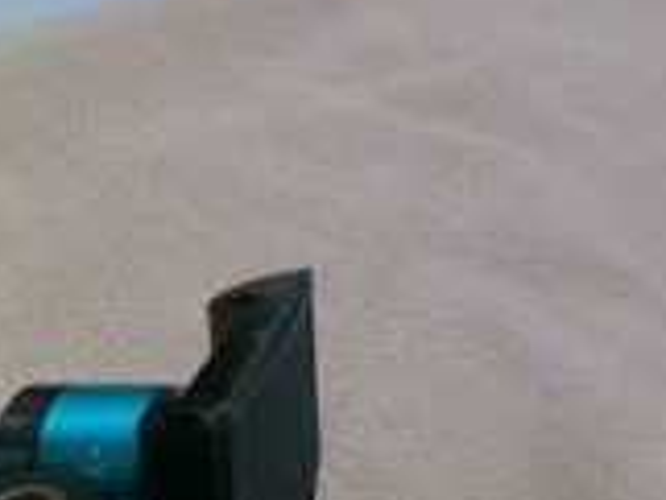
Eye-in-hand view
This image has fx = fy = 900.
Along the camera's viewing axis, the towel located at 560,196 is 0.232 meters out.
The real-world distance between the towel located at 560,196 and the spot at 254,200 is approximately 0.079 meters.
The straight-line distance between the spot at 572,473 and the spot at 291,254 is 0.083 meters.
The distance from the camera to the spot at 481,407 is 0.186 meters.
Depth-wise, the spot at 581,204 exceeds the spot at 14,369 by 0.040 meters.
